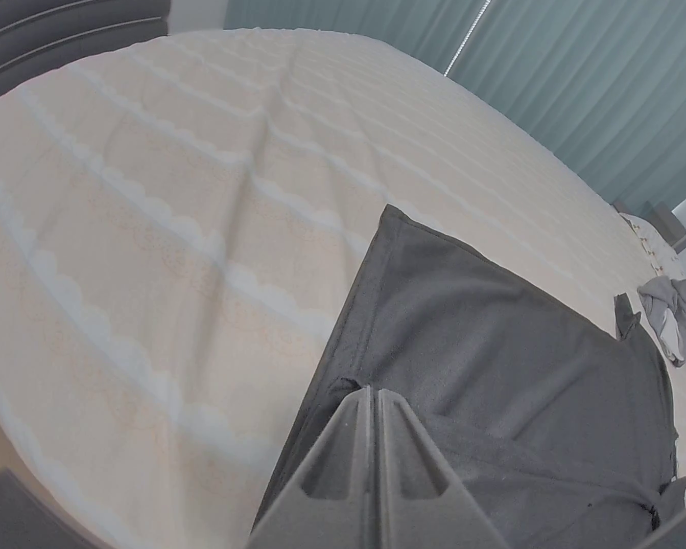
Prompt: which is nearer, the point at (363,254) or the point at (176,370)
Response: point at (176,370)

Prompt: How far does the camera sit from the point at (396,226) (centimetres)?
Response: 21.2

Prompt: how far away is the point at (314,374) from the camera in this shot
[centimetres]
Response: 14.2

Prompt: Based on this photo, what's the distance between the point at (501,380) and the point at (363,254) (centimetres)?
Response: 14.2

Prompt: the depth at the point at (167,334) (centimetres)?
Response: 12.5

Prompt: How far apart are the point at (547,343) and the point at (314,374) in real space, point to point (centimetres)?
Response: 21.8

